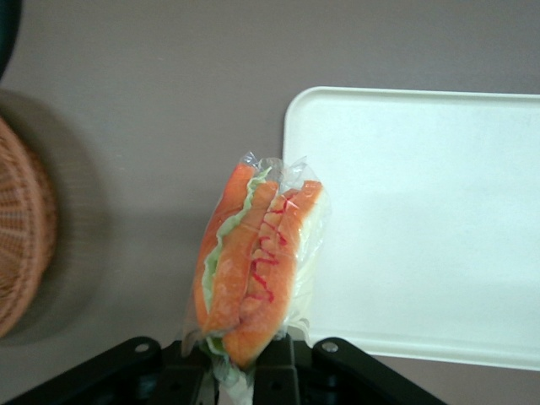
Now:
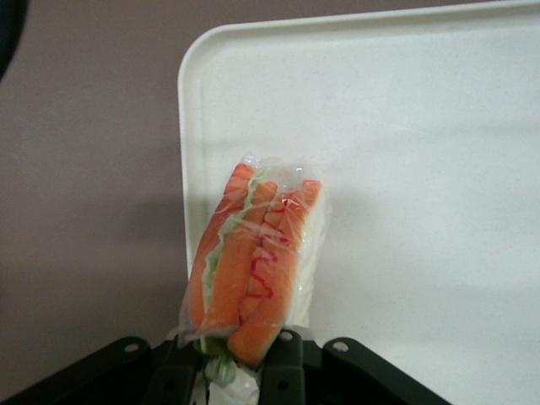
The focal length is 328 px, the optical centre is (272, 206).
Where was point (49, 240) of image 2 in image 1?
[170, 216]
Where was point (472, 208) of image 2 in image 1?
[462, 211]
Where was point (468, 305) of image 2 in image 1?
[456, 271]
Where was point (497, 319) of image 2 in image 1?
[472, 280]
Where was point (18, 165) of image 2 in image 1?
[153, 162]
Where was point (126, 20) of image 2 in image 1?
[249, 72]
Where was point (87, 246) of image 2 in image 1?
[199, 223]
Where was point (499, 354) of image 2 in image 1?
[472, 302]
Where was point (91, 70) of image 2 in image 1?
[219, 101]
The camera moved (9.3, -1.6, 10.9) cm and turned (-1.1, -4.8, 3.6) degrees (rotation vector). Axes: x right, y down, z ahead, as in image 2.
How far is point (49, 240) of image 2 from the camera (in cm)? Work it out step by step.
Match in image 1: (170, 216)
Lens distortion: small
With the camera's turn undone = (170, 216) rotated by (1.1, 4.8, -3.6) degrees = (200, 215)
Shift in x = 200 - 49 = 151 px
Pixels from centre = 200 - 272 = -72 px
Depth = (focal length * move right - pixels from centre * move ahead) / shift = (328 * 9.3 - (-72) * 10.9) / 151 = (3050.4 - (-784.8)) / 151 = 3835.2 / 151 = 25.4 cm
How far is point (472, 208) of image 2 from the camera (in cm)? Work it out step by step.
Match in image 1: (462, 211)
Lens distortion: small
With the camera's turn undone = (462, 211) rotated by (1.1, 4.8, -3.6) degrees = (500, 191)
Shift in x = 500 - 472 = 28 px
Pixels from centre = 500 - 272 = 228 px
Depth = (focal length * move right - pixels from centre * move ahead) / shift = (328 * 9.3 - 228 * 10.9) / 28 = (3050.4 - 2485.2) / 28 = 565.2 / 28 = 20.2 cm
